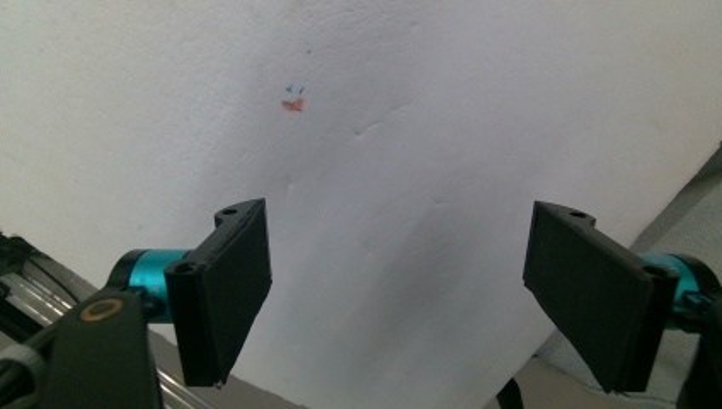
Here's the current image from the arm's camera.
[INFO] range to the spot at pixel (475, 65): 14.2 centimetres
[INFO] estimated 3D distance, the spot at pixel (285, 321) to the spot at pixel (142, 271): 10.6 centimetres
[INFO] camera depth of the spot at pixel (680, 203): 19.2 centimetres
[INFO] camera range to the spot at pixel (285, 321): 17.5 centimetres
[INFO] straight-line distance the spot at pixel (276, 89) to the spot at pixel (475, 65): 8.1 centimetres
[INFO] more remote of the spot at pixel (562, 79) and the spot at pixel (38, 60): The spot at pixel (38, 60)
